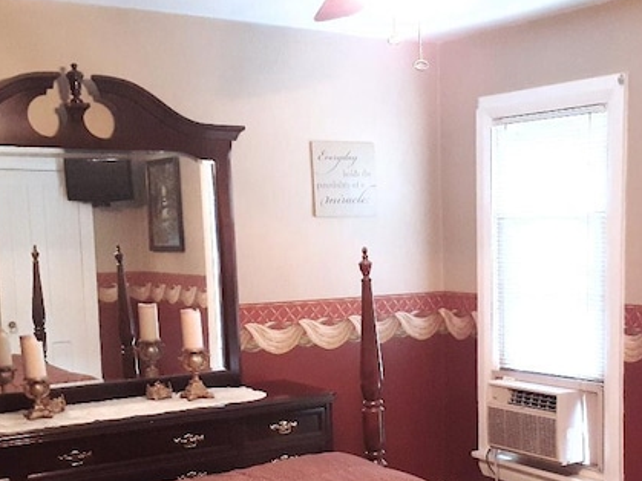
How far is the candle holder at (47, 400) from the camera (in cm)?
350.2
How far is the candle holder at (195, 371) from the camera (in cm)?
393.0
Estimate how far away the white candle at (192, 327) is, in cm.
394.5
